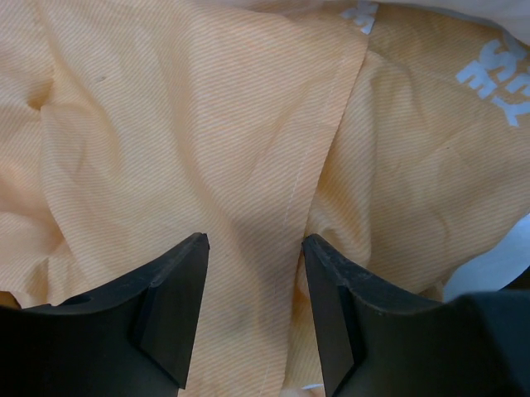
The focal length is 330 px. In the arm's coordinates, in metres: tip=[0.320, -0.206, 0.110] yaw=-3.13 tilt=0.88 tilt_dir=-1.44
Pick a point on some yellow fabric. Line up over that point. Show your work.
Yellow fabric: at (207, 124)
Spot straight below the gripper: (270, 227)
Gap right in the image: about -0.032 m
Gap up in the image: about 0.060 m
Image right, in the arm's axes = (cos(yaw), sin(yaw)) = (cos(-3.13), sin(-3.13)) = (-1.000, -0.012)
Image up, in the arm's axes = (-sin(yaw), cos(yaw)) = (0.012, -1.000)
Move = gap right * image right + gap up * image up = -0.032 * (-1.000, -0.012) + 0.060 * (0.012, -1.000) = (0.033, -0.060) m
New position = tip + move = (0.320, -0.206) + (0.033, -0.060) = (0.353, -0.266) m
Distance to move = sqrt(0.033^2 + (-0.060)^2) = 0.068 m
Already lined up (within 0.02 m)? 0.068 >= 0.02, so no
